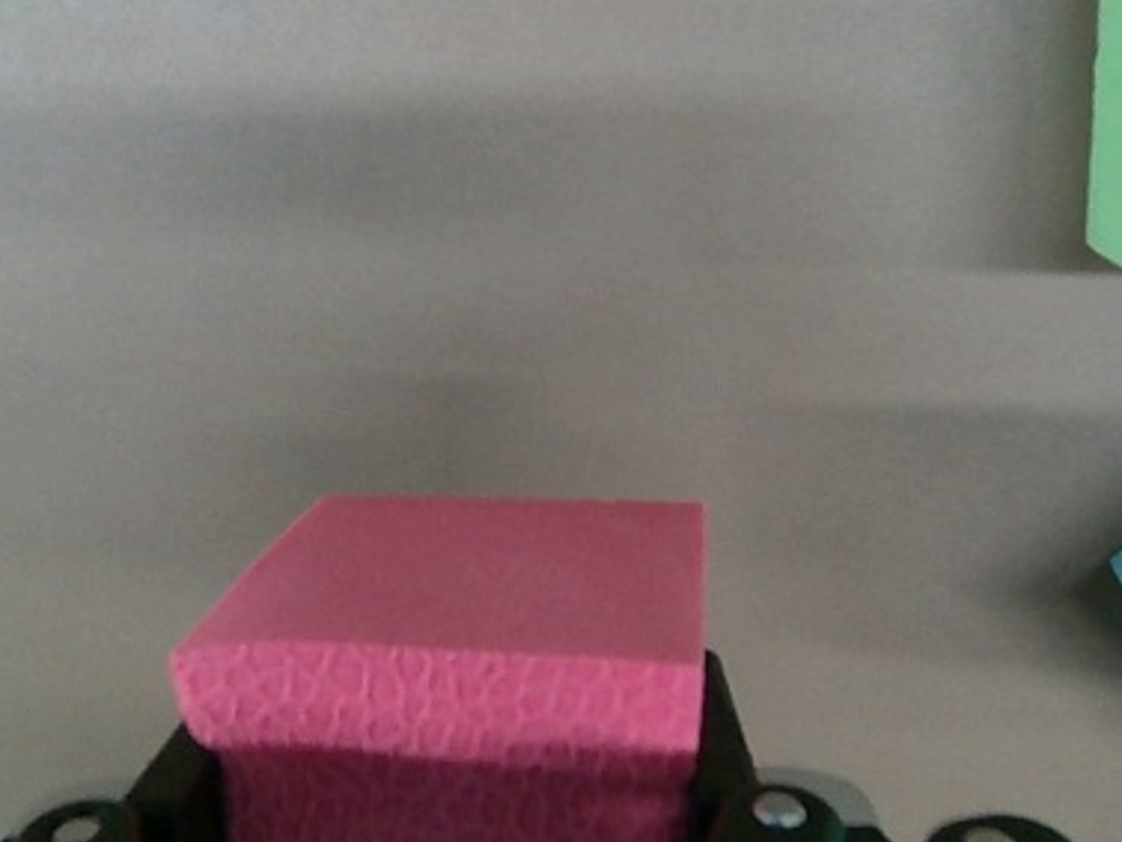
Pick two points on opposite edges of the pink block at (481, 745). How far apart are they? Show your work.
Actual size ≈ 5.5 cm
Edge pixels: (209, 745), (694, 745)
Apparent size = 694 - 209 = 485 px
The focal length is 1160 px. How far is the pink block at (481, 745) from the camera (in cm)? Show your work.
Distance = focal length · actual size / apparent size = 1160 · 5.5 / 485 = 13.2 cm
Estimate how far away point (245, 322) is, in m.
0.31
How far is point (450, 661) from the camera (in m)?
0.12
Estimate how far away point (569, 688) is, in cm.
12.2
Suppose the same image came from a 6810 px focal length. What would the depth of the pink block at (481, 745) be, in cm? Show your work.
Distance = focal length · actual size / apparent size = 6810 · 5.5 / 485 = 77.2 cm
